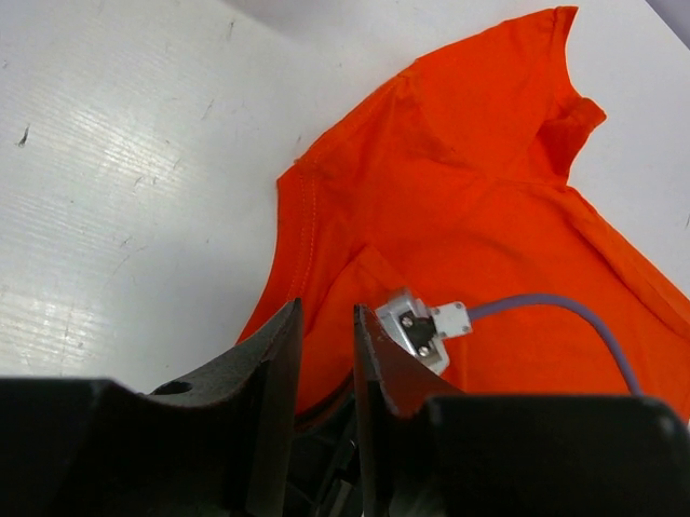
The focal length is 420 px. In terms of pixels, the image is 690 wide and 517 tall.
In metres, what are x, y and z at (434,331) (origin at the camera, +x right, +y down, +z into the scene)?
(0.053, 0.044, 0.252)

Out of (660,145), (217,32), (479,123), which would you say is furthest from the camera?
(660,145)

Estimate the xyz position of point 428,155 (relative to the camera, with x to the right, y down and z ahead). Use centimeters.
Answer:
(6.9, -8.5, 35.1)

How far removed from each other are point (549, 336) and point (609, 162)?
0.652 feet

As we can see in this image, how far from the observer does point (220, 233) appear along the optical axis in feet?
0.96

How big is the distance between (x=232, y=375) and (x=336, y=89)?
279 millimetres

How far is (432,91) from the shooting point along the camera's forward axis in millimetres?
346

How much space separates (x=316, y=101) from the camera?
0.31 metres

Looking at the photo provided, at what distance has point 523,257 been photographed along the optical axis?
16.04 inches

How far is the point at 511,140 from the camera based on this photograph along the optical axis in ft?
1.26

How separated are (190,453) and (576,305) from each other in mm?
473

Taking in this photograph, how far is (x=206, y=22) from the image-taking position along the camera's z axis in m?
0.28

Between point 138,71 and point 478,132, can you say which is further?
point 478,132

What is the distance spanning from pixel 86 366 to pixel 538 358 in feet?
1.31

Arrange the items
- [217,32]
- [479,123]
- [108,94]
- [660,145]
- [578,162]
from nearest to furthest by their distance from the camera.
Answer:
[108,94] < [217,32] < [479,123] < [578,162] < [660,145]

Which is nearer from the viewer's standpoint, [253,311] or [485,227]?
[253,311]

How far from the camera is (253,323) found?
308mm

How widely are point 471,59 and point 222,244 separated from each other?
0.26 m

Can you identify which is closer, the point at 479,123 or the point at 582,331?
the point at 479,123

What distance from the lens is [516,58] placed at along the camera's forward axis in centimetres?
37.8

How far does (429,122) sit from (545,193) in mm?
148

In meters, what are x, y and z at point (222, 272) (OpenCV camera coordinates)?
(-0.086, 0.010, 0.296)

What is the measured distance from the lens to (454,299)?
0.38 meters
